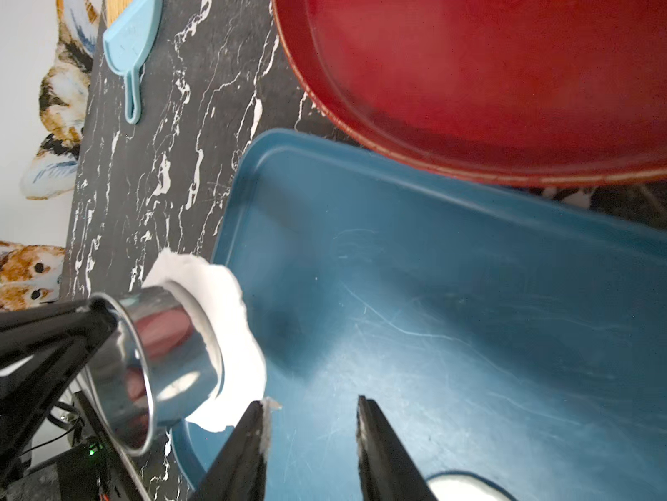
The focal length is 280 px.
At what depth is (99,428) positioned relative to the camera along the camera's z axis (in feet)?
1.100

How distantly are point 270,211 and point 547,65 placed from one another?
6.43 inches

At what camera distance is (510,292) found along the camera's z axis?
0.428 ft

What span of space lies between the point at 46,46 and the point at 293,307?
0.550 metres

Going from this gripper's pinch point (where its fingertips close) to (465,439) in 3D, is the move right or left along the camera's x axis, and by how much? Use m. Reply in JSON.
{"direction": "right", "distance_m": 0.068}

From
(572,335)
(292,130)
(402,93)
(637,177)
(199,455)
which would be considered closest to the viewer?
(637,177)

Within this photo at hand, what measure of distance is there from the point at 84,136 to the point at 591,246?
22.49 inches

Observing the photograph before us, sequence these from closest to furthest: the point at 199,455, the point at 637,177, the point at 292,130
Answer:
the point at 637,177 < the point at 292,130 < the point at 199,455

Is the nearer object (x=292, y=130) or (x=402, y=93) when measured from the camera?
(x=402, y=93)

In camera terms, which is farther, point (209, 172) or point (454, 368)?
point (209, 172)

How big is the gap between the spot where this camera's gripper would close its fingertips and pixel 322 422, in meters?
0.093

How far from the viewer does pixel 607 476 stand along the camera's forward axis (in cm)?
11.3

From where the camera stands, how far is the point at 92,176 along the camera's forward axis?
1.238 feet

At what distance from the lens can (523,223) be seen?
12.9 cm

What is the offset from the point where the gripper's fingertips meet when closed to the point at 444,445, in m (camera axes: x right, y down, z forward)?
(0.060, 0.037, 0.046)

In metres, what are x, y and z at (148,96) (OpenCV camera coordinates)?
(-0.211, -0.163, 0.304)

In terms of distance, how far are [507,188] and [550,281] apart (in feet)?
0.133

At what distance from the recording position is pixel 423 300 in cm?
14.8

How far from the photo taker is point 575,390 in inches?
4.68

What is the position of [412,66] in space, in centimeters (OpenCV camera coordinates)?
(4.2, -9.3, 15.7)

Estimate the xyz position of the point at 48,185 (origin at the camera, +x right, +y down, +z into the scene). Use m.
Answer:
(-0.481, -0.102, 0.437)

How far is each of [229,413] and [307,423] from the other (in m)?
0.055

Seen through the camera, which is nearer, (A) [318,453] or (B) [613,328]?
(B) [613,328]

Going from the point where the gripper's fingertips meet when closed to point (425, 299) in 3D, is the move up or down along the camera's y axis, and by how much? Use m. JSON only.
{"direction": "up", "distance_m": 0.028}

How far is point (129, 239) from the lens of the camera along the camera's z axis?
0.317 metres

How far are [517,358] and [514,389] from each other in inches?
0.50

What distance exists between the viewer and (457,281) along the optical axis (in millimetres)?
141
